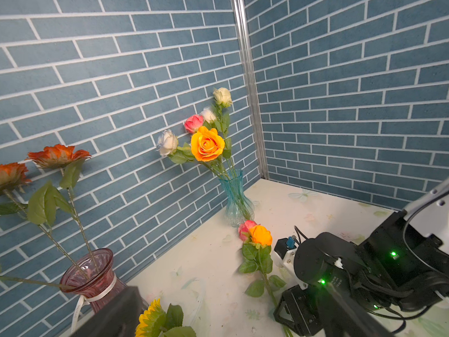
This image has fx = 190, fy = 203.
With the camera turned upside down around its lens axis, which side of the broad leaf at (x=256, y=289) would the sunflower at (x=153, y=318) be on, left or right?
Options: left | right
right
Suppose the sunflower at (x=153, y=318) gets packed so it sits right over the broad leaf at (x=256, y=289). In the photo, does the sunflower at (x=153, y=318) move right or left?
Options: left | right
right
